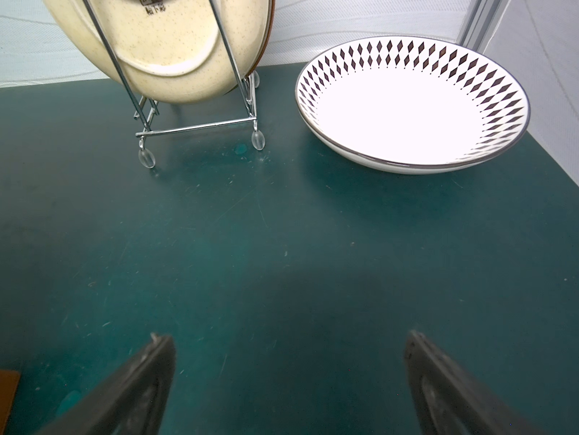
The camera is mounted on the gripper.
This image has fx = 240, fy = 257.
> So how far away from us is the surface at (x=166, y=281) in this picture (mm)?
189
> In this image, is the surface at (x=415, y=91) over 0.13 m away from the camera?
Yes.
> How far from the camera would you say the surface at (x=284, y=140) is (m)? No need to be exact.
0.28
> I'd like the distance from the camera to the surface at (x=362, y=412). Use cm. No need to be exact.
14
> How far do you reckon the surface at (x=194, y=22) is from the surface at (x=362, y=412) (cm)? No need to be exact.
29
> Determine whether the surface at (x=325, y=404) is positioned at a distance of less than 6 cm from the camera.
No.
